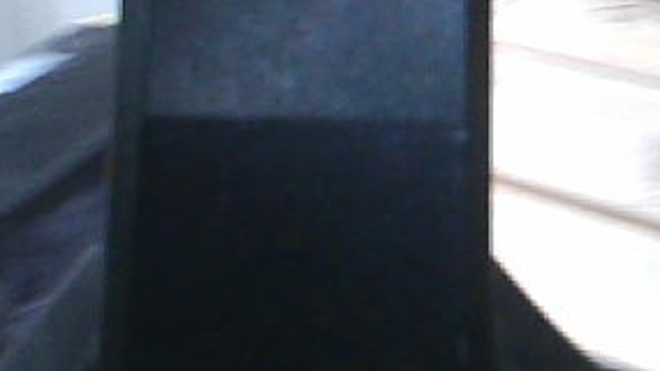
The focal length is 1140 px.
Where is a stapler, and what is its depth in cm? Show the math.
Pixel: (299, 107)
Endpoints: (117, 130), (487, 134)
Size in pixels = √((487 − 117)² + (134 − 130)²) = 370 px
Physical size ≈ 3.0 cm
Depth = focal length × physical size / size in pixels = 1140 × 3.0 / 370 = 9.2 cm
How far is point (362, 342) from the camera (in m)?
0.091
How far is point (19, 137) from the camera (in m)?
1.295
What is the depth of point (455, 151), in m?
0.092
